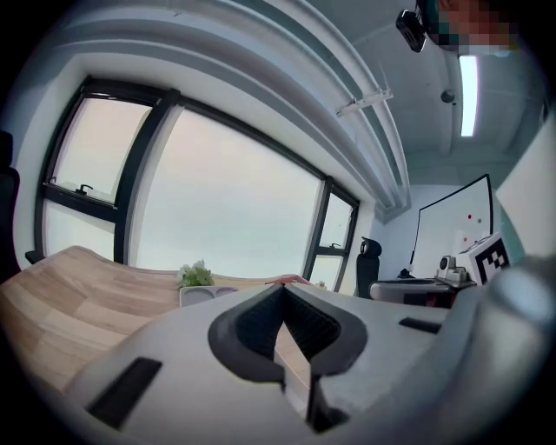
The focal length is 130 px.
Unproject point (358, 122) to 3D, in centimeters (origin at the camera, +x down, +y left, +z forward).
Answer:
(-74.9, -60.8, 77.5)

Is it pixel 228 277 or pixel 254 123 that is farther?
pixel 254 123

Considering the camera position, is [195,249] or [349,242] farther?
[349,242]

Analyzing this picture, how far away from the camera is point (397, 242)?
6.713ft

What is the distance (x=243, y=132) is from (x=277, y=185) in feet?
1.70

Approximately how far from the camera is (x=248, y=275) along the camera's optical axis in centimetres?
106.4

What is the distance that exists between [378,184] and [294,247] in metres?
1.56

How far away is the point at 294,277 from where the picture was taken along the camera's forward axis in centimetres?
63.1

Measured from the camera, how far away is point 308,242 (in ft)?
4.62

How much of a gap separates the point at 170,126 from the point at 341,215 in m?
2.05

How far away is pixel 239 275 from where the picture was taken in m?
1.01

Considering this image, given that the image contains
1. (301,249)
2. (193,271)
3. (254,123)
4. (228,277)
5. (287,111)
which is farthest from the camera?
(301,249)

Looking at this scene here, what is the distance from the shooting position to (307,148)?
1.01 m

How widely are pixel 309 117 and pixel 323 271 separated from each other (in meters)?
1.75

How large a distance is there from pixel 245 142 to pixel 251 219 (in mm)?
621

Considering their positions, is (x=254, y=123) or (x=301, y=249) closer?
(x=254, y=123)

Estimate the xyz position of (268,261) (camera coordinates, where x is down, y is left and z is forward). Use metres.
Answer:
(0.371, 0.101, 1.157)

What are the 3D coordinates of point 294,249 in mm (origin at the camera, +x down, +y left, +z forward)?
(303, -154, 1319)

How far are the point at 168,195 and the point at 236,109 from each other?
0.73 metres

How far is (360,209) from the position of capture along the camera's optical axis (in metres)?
1.92

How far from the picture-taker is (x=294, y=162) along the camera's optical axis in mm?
1188

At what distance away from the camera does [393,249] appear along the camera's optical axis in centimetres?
208.2

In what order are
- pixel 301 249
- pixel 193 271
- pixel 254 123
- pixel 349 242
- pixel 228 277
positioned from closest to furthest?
1. pixel 193 271
2. pixel 228 277
3. pixel 254 123
4. pixel 301 249
5. pixel 349 242
